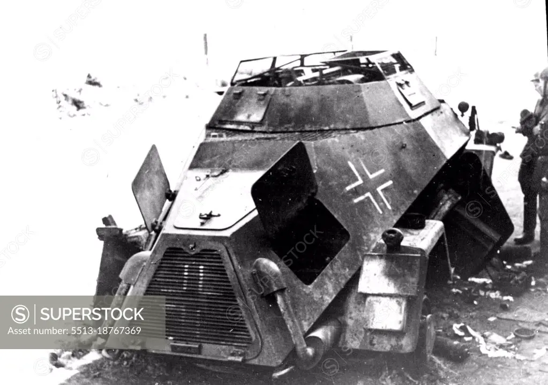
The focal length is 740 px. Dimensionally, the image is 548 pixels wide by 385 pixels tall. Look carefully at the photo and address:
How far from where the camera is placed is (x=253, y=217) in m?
5.35

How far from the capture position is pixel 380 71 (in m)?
7.12

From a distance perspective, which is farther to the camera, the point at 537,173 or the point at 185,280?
the point at 537,173

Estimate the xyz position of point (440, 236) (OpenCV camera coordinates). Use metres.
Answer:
(1.33, 0.35, 5.91)

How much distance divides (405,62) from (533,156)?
222 cm

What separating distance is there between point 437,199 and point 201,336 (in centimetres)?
273

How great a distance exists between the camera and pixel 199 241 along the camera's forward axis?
207 inches

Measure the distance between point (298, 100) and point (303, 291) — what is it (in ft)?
6.25

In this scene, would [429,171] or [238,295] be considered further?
[429,171]

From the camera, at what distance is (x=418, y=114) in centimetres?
700

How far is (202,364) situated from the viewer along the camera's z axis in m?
5.42

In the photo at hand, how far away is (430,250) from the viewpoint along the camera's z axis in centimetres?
553

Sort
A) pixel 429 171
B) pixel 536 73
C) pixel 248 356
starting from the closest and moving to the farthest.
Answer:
pixel 248 356 → pixel 429 171 → pixel 536 73

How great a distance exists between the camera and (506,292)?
7.54m

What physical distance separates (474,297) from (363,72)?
2.57 m

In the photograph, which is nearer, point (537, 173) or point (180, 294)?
point (180, 294)

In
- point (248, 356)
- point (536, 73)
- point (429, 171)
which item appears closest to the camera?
point (248, 356)

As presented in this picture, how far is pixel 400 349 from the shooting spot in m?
5.11

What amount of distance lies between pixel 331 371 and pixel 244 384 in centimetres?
64

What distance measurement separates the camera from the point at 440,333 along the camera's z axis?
21.1 feet

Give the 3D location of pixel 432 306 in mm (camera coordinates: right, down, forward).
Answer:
(1447, 1045, 6781)

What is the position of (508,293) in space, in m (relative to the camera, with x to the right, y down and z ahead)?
(2.37, 1.03, 7.50)

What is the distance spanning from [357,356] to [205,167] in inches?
77.4
